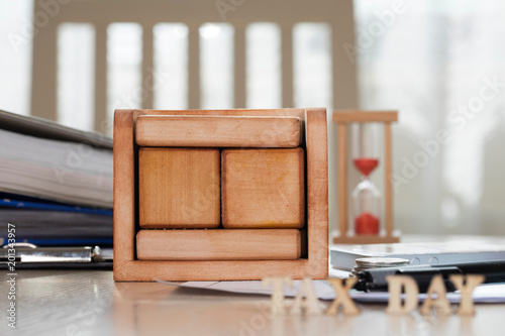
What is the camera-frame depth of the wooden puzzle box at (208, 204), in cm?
63.4
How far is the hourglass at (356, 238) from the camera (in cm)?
118.1
